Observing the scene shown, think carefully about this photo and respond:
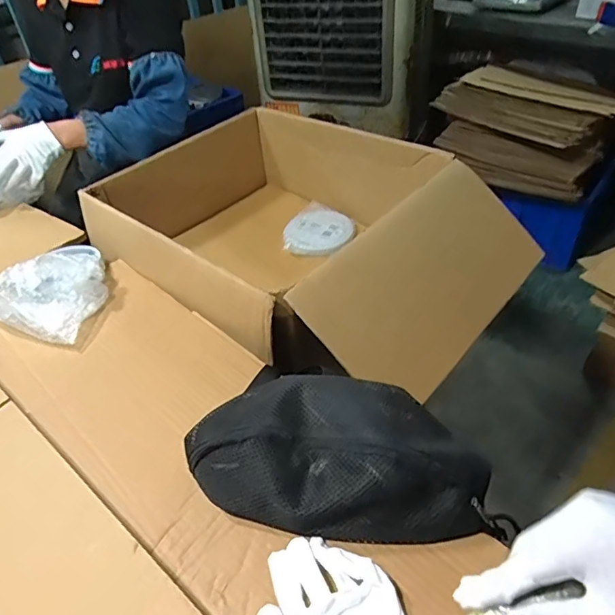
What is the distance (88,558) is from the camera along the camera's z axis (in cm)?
41.7

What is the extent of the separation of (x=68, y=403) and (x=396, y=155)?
637 millimetres

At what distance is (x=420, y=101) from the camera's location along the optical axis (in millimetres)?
1622

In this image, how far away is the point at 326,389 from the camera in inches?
19.28

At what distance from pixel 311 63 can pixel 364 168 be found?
96.2 cm

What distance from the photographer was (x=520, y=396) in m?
1.212

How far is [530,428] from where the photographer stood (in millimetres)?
1179

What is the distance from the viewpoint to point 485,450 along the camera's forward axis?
3.690 ft

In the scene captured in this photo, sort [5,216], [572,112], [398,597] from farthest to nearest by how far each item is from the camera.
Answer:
[572,112]
[5,216]
[398,597]

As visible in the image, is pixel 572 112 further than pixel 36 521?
Yes

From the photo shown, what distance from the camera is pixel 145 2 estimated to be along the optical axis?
936 millimetres

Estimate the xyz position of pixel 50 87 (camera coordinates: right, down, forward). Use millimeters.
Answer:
(-559, -478, 1084)

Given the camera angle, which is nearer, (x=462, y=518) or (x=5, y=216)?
(x=462, y=518)

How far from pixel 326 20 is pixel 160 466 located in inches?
61.11

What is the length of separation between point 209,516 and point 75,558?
0.114 metres

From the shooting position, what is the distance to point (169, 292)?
2.336 ft

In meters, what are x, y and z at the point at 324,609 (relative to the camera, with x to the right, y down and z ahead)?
(0.013, 0.237, 0.392)

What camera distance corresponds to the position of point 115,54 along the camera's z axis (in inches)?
37.21

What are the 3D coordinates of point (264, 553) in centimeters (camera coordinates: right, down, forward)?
(-3.8, 21.4, 43.4)

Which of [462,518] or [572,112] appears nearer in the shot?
[462,518]

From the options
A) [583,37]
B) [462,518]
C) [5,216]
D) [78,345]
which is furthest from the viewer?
[583,37]

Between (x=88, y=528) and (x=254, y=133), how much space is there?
81.2 centimetres

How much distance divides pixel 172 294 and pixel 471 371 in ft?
2.549
